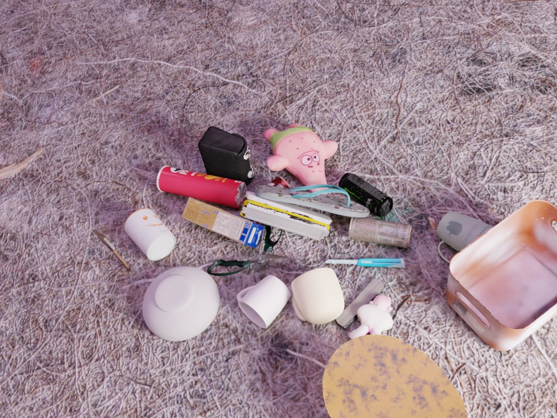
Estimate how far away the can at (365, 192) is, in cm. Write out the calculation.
Edge pixels: (340, 178), (390, 211)
Actual size ~ 14.1 cm
Size in the image = sqrt((390 - 340)**2 + (211 - 178)**2) = 60 px
Focal length ~ 530 px
Depth = focal length * actual size / size in the image = 530 * 14.1 / 60 = 124.5 cm
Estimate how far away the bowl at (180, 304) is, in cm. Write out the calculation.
Edge pixels: (142, 303), (219, 303)
Actual size ~ 17.1 cm
Size in the image = 219 - 142 = 77 px
Depth = focal length * actual size / size in the image = 530 * 17.1 / 77 = 117.7 cm
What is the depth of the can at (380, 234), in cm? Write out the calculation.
Edge pixels: (349, 226), (410, 236)
Actual size ~ 14.1 cm
Size in the image = sqrt((410 - 349)**2 + (236 - 226)**2) = 62 px
Depth = focal length * actual size / size in the image = 530 * 14.1 / 62 = 120.5 cm
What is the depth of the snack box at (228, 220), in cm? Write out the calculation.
Edge pixels: (185, 207), (261, 238)
Actual size ~ 19.4 cm
Size in the image = sqrt((261 - 185)**2 + (238 - 207)**2) = 82 px
Depth = focal length * actual size / size in the image = 530 * 19.4 / 82 = 125.4 cm
